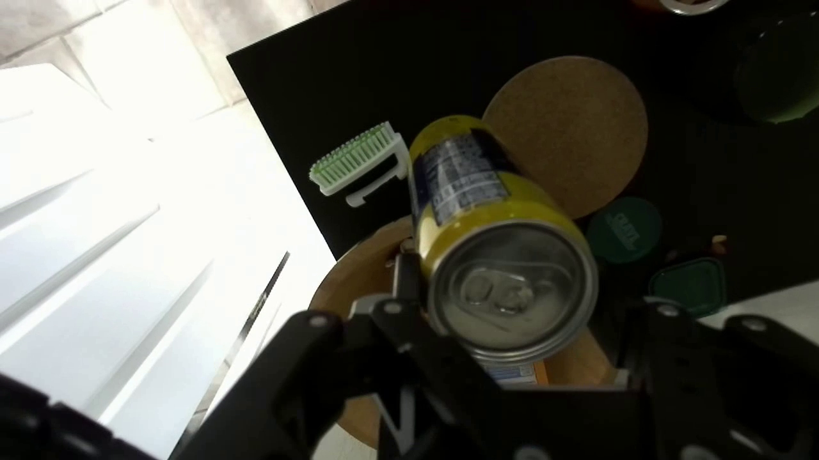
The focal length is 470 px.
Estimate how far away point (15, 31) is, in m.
1.138
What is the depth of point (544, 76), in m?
0.472
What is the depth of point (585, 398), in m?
0.093
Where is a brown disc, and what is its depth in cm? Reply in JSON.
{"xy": [564, 115], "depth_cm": 48.7}
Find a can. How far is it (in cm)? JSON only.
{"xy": [507, 259], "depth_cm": 14.7}
